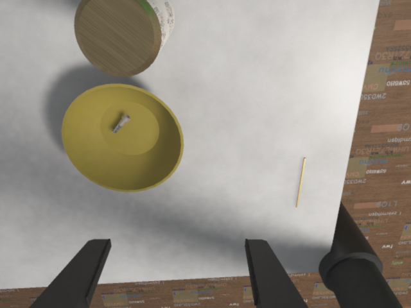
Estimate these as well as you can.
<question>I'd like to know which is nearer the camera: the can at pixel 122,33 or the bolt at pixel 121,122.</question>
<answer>can</answer>
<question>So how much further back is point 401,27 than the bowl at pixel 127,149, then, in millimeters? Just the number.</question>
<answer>603</answer>
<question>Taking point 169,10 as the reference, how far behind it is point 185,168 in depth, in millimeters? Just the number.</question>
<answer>127</answer>
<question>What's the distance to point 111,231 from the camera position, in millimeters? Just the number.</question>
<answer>435</answer>
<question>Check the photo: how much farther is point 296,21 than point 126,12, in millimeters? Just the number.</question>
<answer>129</answer>
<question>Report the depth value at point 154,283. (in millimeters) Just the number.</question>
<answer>1509</answer>
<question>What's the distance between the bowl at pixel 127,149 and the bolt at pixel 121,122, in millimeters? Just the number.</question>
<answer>38</answer>
